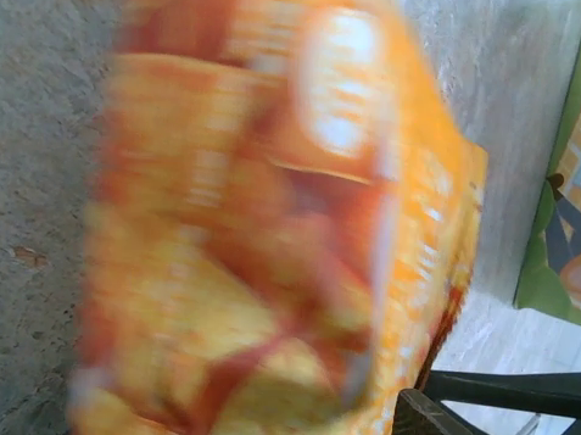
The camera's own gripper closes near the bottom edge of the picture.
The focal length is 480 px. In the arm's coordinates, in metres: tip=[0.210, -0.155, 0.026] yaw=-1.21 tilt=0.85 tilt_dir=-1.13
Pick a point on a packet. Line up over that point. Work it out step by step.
Packet: at (258, 262)
Where the gripper would land: (263, 416)
Error right in the image ≈ -0.005 m
Error up in the image ≈ 0.037 m
Image right, in the arm's axes = (cos(yaw), sin(yaw)) = (cos(-1.21), sin(-1.21)) = (0.353, -0.936)
Image up, in the arm's axes = (-sin(yaw), cos(yaw)) = (0.936, 0.353)
Move = error right × image right + error up × image up = -0.005 × (0.353, -0.936) + 0.037 × (0.936, 0.353) = (0.033, 0.018) m
Target = tip + move = (0.210, -0.155) + (0.033, 0.018) = (0.243, -0.137) m
Length of the move = √(0.033² + 0.018²) = 0.038 m
Lined up before the move (within 0.02 m)? 0.038 ≥ 0.02, so no
